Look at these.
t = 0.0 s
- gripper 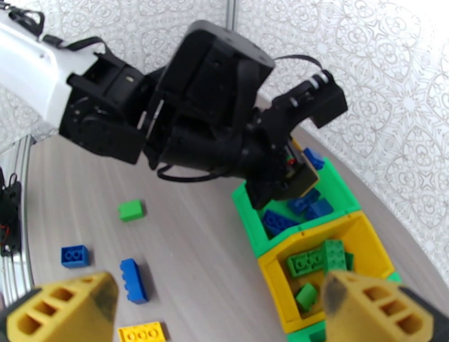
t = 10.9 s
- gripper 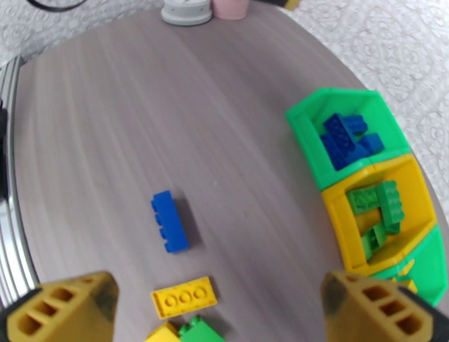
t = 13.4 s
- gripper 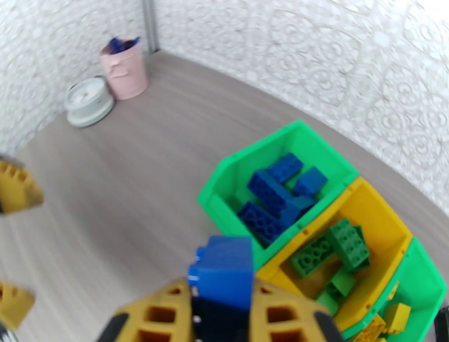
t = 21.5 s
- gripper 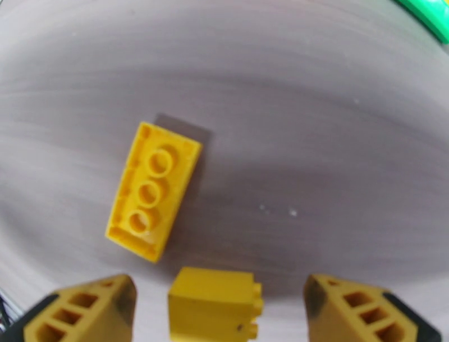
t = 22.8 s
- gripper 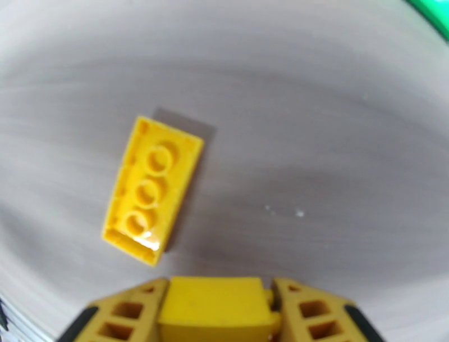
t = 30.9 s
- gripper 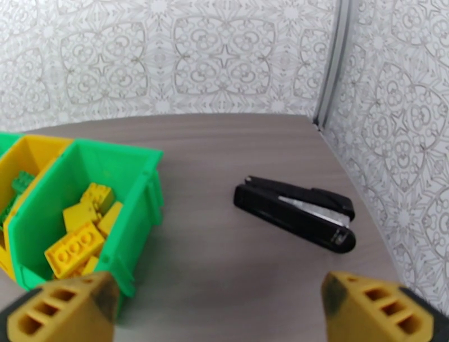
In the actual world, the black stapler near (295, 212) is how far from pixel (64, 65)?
The 3D distance between the black stapler near (295, 212) and pixel (64, 65) comes to 49.9 cm.
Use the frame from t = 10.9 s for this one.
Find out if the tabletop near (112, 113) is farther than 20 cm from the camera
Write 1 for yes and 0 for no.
1
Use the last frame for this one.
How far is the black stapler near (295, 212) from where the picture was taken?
The black stapler near (295, 212) appears at a camera distance of 24.3 cm.
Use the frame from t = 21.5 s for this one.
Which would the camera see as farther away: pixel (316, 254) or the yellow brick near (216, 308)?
Depth comparison of pixel (316, 254) and the yellow brick near (216, 308): the farther is pixel (316, 254).
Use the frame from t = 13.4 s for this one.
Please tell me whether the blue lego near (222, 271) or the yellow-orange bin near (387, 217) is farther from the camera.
Of the blue lego near (222, 271) and the yellow-orange bin near (387, 217), the one with the larger depth is the yellow-orange bin.
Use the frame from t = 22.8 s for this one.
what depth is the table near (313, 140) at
From the lens, the table near (313, 140) is about 10.5 cm away.
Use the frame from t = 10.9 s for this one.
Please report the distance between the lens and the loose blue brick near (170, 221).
The loose blue brick near (170, 221) is at a depth of 23.1 cm.
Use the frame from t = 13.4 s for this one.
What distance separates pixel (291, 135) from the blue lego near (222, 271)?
The distance of pixel (291, 135) from the blue lego near (222, 271) is about 28.4 cm.
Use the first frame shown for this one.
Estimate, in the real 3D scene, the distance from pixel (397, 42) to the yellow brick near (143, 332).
Taking depth into account, pixel (397, 42) and the yellow brick near (143, 332) are 65.1 cm apart.
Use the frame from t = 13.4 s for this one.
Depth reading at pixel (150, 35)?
The depth of pixel (150, 35) is 59.8 cm.
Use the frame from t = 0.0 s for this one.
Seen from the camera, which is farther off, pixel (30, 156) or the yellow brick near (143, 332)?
Of pixel (30, 156) and the yellow brick near (143, 332), the one farther from the camera is pixel (30, 156).
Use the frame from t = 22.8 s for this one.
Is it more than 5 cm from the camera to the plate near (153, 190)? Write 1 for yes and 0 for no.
1
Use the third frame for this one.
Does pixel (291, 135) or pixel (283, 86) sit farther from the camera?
Given pixel (291, 135) and pixel (283, 86), the farther one from the lens is pixel (283, 86).
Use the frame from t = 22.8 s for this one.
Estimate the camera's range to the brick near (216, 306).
The brick near (216, 306) lies at roughly 6.7 cm from the camera.
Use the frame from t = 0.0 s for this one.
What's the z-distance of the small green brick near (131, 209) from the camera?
Along the camera's viewing axis, the small green brick near (131, 209) is 37.7 cm out.
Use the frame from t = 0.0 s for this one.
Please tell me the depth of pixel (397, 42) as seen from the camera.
The depth at pixel (397, 42) is 28.7 cm.
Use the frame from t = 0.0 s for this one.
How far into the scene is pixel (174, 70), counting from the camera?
Pixel (174, 70) appears at a camera distance of 14.0 cm.
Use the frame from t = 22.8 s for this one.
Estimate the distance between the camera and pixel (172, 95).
The estimated depth of pixel (172, 95) from the camera is 11.0 cm.
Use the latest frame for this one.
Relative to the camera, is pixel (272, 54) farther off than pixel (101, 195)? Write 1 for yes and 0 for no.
1
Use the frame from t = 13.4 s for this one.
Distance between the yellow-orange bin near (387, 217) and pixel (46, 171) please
A string stretched from the yellow-orange bin near (387, 217) to pixel (46, 171) would measure 57.8 cm.
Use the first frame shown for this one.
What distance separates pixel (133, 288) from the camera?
The camera sees pixel (133, 288) at a depth of 27.5 cm.
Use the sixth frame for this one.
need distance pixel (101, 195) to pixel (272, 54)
Going straight from pixel (101, 195) to pixel (272, 54) covers 38.8 cm.
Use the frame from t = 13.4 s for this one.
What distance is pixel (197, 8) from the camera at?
The camera sees pixel (197, 8) at a depth of 46.7 cm.
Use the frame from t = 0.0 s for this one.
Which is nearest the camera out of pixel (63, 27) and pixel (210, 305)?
Checking pixel (63, 27) against pixel (210, 305), the one with less depth is pixel (210, 305).
